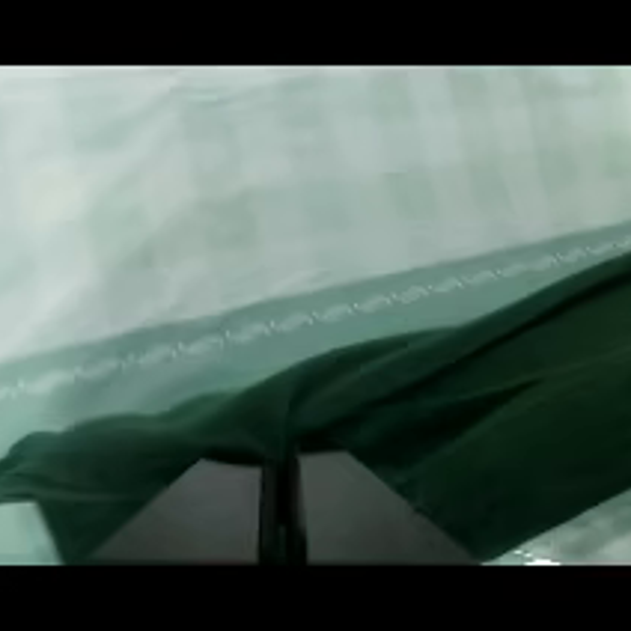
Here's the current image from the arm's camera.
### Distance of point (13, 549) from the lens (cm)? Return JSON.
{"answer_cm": 41.4}

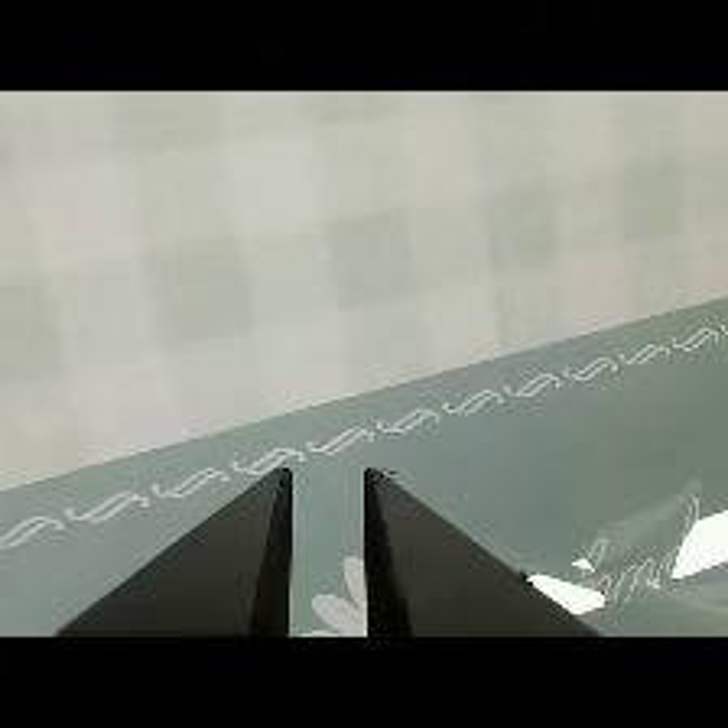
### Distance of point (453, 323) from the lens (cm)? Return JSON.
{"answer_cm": 36.3}

